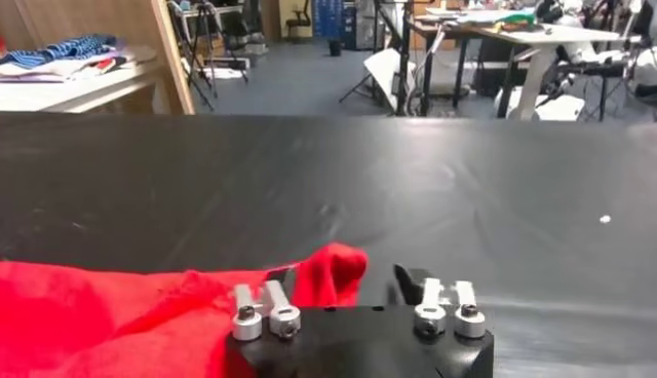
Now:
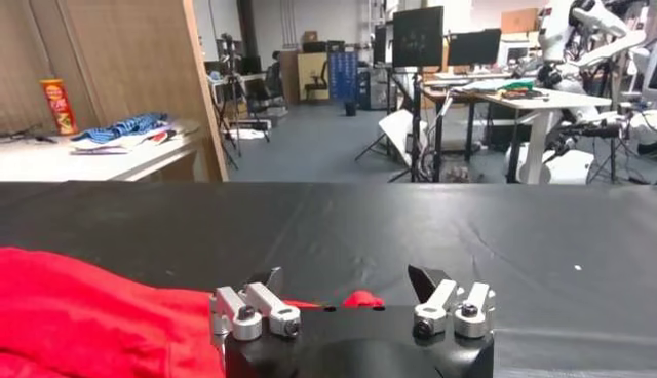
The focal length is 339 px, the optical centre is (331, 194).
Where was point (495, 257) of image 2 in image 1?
[501, 206]
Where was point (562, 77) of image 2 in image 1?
[563, 12]
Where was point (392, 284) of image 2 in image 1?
[370, 239]
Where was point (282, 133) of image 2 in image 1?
[262, 72]
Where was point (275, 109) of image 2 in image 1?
[254, 46]
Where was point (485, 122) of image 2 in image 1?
[475, 65]
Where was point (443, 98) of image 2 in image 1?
[435, 32]
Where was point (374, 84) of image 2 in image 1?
[360, 21]
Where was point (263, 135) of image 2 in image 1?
[241, 74]
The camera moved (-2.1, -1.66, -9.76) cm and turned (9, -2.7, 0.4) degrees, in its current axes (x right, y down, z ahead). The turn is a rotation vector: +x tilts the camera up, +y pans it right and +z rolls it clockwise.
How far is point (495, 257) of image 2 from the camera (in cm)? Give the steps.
In image 1: (501, 206)
Lens distortion: small
Without the rotation = (501, 206) rotated by (-9, 2.7, -0.4) degrees = (525, 260)
Parallax in x = 525 - 495 = 30 px
Pixels from centre = 525 - 331 = 194 px
Depth = (focal length * move right - pixels from centre * move ahead) / parallax = (339 * (-2.1) - 194 * (-9.76)) / 30 = (-711.9 - (-1893.44)) / 30 = 1181.54 / 30 = 39.4 cm
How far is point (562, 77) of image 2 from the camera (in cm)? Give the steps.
In image 1: (563, 12)
Lens distortion: small
Without the rotation = (563, 12) rotated by (-9, 2.7, -0.4) degrees = (569, 70)
Parallax in x = 569 - 562 = 7 px, too small to triangulate
Depth: about 207.2 cm
